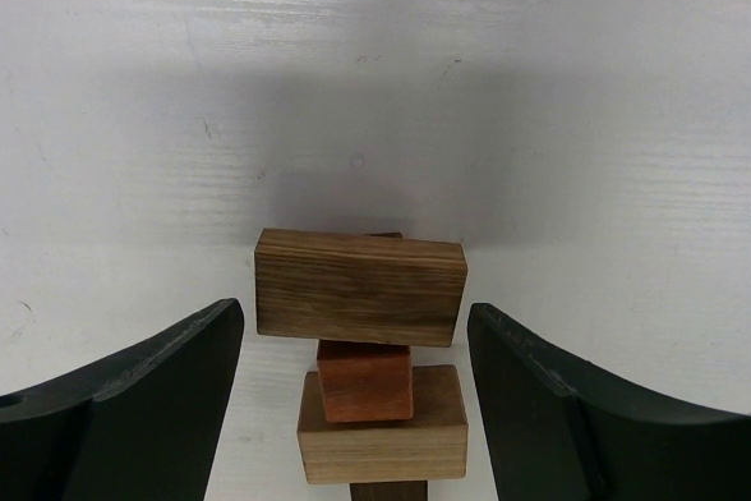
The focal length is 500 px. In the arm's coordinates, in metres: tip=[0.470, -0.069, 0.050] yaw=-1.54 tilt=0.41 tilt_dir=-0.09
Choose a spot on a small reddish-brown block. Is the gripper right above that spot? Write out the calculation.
Small reddish-brown block: at (367, 381)
Going straight down, the gripper lands at: (354, 311)
Error right in the picture ≈ 0.003 m
Error up in the picture ≈ -0.025 m
Picture right, in the arm's axes = (cos(yaw), sin(yaw)) = (cos(-1.54), sin(-1.54)) = (0.031, -1.000)
Picture up, in the arm's axes = (-sin(yaw), cos(yaw)) = (1.000, 0.031)
Move = error right * picture right + error up * picture up = 0.003 * (0.031, -1.000) + (-0.025) * (1.000, 0.031) = (-0.025, -0.004) m
Goal = tip + move = (0.470, -0.069) + (-0.025, -0.004) = (0.445, -0.073) m
Distance to move = sqrt((-0.025)^2 + (-0.004)^2) = 0.025 m
Lined up (within 0.02 m)? 0.025 >= 0.02, so no
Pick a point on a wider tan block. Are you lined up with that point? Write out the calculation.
Wider tan block: at (382, 441)
Going straight down, the gripper lands at: (354, 311)
Error right in the picture ≈ 0.008 m
Error up in the picture ≈ -0.053 m
Picture right, in the arm's axes = (cos(yaw), sin(yaw)) = (cos(-1.54), sin(-1.54)) = (0.031, -1.000)
Picture up, in the arm's axes = (-sin(yaw), cos(yaw)) = (1.000, 0.031)
Move = error right * picture right + error up * picture up = 0.008 * (0.031, -1.000) + (-0.053) * (1.000, 0.031) = (-0.053, -0.010) m
Goal = tip + move = (0.470, -0.069) + (-0.053, -0.010) = (0.417, -0.079) m
Distance to move = sqrt((-0.053)^2 + (-0.010)^2) = 0.054 m
Lined up (within 0.02 m)? 0.054 >= 0.02, so no
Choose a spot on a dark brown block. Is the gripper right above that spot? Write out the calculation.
Dark brown block: at (359, 288)
Going straight down, the gripper lands at: (354, 311)
Error right in the picture ≈ 0.001 m
Error up in the picture ≈ 0.011 m
Picture right, in the arm's axes = (cos(yaw), sin(yaw)) = (cos(-1.54), sin(-1.54)) = (0.031, -1.000)
Picture up, in the arm's axes = (-sin(yaw), cos(yaw)) = (1.000, 0.031)
Move = error right * picture right + error up * picture up = 0.001 * (0.031, -1.000) + 0.011 * (1.000, 0.031) = (0.011, -0.001) m
Goal = tip + move = (0.470, -0.069) + (0.011, -0.001) = (0.481, -0.070) m
Distance to move = sqrt(0.011^2 + (-0.001)^2) = 0.011 m
Lined up (within 0.02 m)? 0.011 < 0.02, so yes
